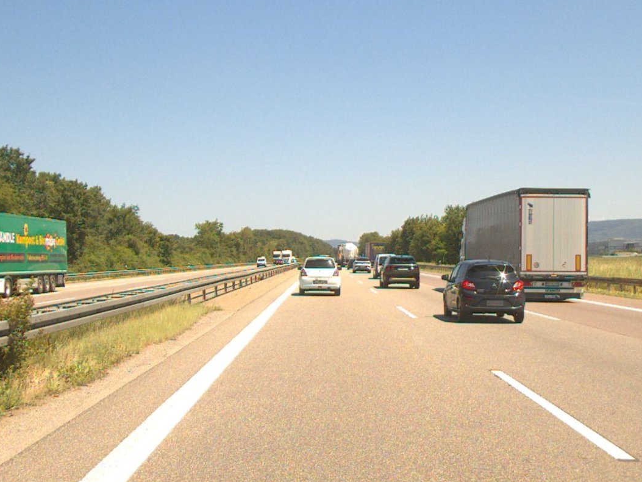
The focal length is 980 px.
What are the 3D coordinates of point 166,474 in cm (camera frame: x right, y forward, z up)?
(-109, 693, -157)

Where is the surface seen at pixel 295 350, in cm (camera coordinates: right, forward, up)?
(-43, 1633, -173)

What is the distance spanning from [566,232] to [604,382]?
23555 millimetres

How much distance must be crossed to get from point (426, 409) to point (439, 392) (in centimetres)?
129

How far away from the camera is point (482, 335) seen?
64.3 ft

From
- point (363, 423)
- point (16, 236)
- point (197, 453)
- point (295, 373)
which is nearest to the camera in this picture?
point (197, 453)

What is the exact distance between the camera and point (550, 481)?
22.3ft

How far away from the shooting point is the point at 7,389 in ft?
34.2

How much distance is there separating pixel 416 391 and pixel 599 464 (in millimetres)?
4088

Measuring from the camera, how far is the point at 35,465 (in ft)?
23.7

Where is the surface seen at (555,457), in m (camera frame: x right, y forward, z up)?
(1.83, 7.64, -1.62)

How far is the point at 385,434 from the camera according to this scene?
28.1ft

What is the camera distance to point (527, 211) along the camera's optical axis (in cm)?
3521

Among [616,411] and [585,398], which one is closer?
[616,411]

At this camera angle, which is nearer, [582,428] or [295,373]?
[582,428]

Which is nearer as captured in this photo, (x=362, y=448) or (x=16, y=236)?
(x=362, y=448)

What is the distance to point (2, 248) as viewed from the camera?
47.4 m

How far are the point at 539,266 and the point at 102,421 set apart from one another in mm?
27889

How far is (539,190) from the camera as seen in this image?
3523 centimetres

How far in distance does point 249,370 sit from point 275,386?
1.98m

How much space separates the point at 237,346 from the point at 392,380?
4.93m

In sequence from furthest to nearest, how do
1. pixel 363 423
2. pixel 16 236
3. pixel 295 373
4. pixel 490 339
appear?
pixel 16 236 > pixel 490 339 > pixel 295 373 > pixel 363 423

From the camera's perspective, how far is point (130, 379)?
41.1 feet
